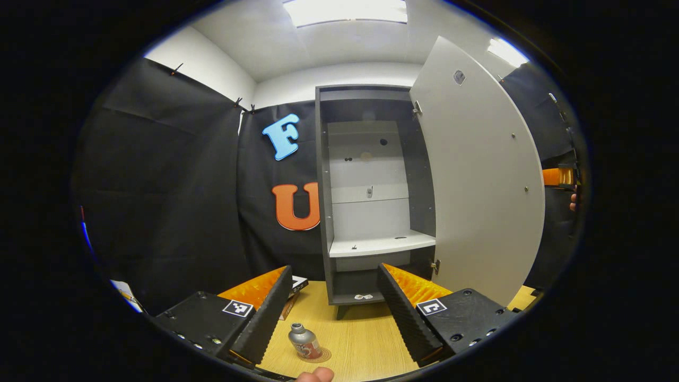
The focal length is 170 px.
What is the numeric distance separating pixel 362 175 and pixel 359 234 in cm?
29.4

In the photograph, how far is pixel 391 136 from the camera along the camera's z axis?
0.754 meters

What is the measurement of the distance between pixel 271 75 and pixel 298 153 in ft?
5.418

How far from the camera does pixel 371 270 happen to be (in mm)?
668

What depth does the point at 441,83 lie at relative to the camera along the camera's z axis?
1.001ft

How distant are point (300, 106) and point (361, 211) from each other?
959 mm

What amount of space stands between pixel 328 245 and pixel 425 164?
1.424 ft

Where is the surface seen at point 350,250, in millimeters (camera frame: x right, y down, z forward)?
(38, 190, 455)

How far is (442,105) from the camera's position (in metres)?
0.341

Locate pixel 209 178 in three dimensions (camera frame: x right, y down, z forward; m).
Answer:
(-0.711, -0.084, 0.747)

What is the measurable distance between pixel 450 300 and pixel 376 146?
76.6 centimetres

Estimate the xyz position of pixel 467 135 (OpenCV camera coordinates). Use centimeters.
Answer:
(29.3, -14.5, 27.8)

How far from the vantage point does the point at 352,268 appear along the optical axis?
26.88 inches

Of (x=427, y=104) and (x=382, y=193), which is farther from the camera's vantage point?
(x=382, y=193)

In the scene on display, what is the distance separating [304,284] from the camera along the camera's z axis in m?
0.636

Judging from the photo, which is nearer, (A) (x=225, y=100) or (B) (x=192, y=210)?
(B) (x=192, y=210)

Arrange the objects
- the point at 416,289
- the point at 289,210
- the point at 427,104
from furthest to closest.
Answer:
the point at 289,210, the point at 427,104, the point at 416,289

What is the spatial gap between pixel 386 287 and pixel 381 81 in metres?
1.787

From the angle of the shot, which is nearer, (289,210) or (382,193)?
(382,193)

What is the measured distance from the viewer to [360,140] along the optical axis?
2.493 ft

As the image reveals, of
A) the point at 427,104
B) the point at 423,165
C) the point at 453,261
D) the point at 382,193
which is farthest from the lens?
the point at 382,193

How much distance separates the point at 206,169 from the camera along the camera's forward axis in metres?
0.734

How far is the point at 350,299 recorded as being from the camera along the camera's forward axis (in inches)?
17.28
